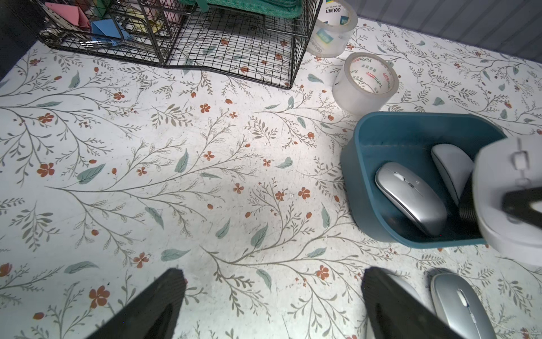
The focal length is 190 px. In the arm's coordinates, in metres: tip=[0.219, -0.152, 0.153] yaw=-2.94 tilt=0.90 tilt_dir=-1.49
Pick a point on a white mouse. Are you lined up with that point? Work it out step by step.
White mouse: at (454, 164)
Going straight down, the gripper lands at: (251, 266)
Gap right in the picture ≈ 0.308 m
Gap up in the picture ≈ 0.133 m
Picture right, in the arm's axes = (cos(yaw), sin(yaw)) = (cos(-2.94), sin(-2.94)) = (-0.980, -0.200)
Picture up, in the arm's axes = (-sin(yaw), cos(yaw)) = (0.200, -0.980)
Move = gap right × picture right + gap up × picture up = 0.308 × (-0.980, -0.200) + 0.133 × (0.200, -0.980) = (-0.275, -0.192) m
New position = tip + move = (0.219, -0.152) + (-0.275, -0.192) = (-0.056, -0.344) m
Length of the move = √((-0.275)² + (-0.192)²) = 0.335 m
Lined up (within 0.02 m)? 0.335 ≥ 0.02, so no
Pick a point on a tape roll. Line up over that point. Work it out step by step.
Tape roll: at (371, 85)
Going straight down, the gripper lands at: (251, 266)
Gap right in the picture ≈ 0.215 m
Gap up in the picture ≈ 0.289 m
Picture right, in the arm's axes = (cos(yaw), sin(yaw)) = (cos(-2.94), sin(-2.94)) = (-0.980, -0.200)
Picture up, in the arm's axes = (-sin(yaw), cos(yaw)) = (0.200, -0.980)
Move = gap right × picture right + gap up × picture up = 0.215 × (-0.980, -0.200) + 0.289 × (0.200, -0.980) = (-0.153, -0.326) m
New position = tip + move = (0.219, -0.152) + (-0.153, -0.326) = (0.066, -0.478) m
Length of the move = √((-0.153)² + (-0.326)²) = 0.360 m
Lined up to begin with (within 0.02 m)? 0.360 ≥ 0.02, so no
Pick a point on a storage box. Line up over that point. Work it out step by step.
Storage box: at (396, 137)
Going straight down, the gripper lands at: (251, 266)
Gap right in the picture ≈ 0.221 m
Gap up in the picture ≈ 0.173 m
Picture right, in the arm's axes = (cos(yaw), sin(yaw)) = (cos(-2.94), sin(-2.94)) = (-0.980, -0.200)
Picture up, in the arm's axes = (-sin(yaw), cos(yaw)) = (0.200, -0.980)
Move = gap right × picture right + gap up × picture up = 0.221 × (-0.980, -0.200) + 0.173 × (0.200, -0.980) = (-0.182, -0.214) m
New position = tip + move = (0.219, -0.152) + (-0.182, -0.214) = (0.037, -0.366) m
Length of the move = √((-0.182)² + (-0.214)²) = 0.281 m
Lined up to begin with (within 0.02 m)? 0.281 ≥ 0.02, so no
